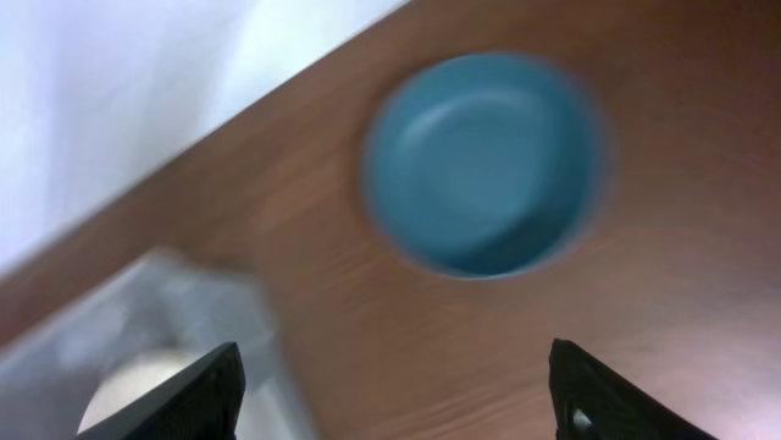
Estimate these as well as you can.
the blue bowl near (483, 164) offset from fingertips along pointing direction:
30.9 centimeters
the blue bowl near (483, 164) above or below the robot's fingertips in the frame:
above
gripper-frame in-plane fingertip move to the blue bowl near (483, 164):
right: 9.4 centimeters, down: 4.3 centimeters
